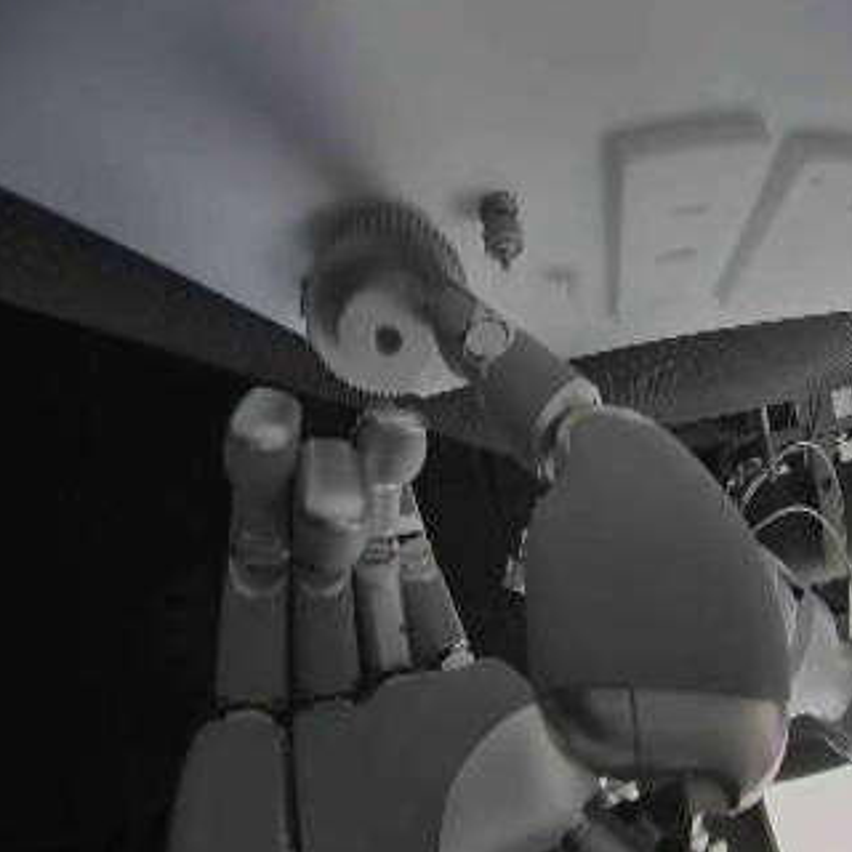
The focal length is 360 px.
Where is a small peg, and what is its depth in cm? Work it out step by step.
Location: (499, 224)
Edges: (494, 194), (508, 267)
Apparent size = sqrt((508 - 494)^2 + (267 - 194)^2) = 74 px
Real size: about 2.1 cm
Distance from the camera = focal length * real size / apparent size = 360 * 2.1 / 74 = 10.2 cm
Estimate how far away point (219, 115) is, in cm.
6.1
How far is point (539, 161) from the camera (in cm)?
9.5
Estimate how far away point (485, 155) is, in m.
0.092
